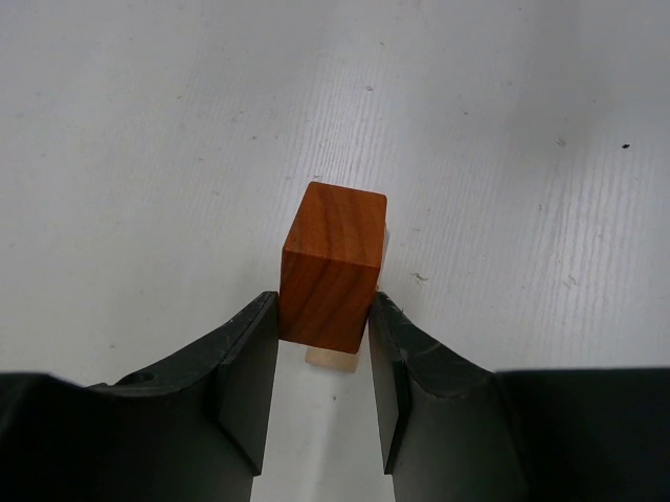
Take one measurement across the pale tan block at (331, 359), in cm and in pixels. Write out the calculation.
True size ≈ 3.2 cm
Endpoints: (305, 357), (358, 363)
Apparent size = sqrt((358 - 305)^2 + (363 - 357)^2) = 53 px
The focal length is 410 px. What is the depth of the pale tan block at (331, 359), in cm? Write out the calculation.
Distance = focal length * true size / apparent size = 410 * 3.2 / 53 = 24.8 cm
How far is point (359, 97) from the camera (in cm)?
26.6
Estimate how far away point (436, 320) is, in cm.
24.2
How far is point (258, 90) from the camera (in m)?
0.275
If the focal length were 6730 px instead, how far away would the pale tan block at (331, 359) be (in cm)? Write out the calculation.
Distance = focal length * true size / apparent size = 6730 * 3.2 / 53 = 406.3 cm
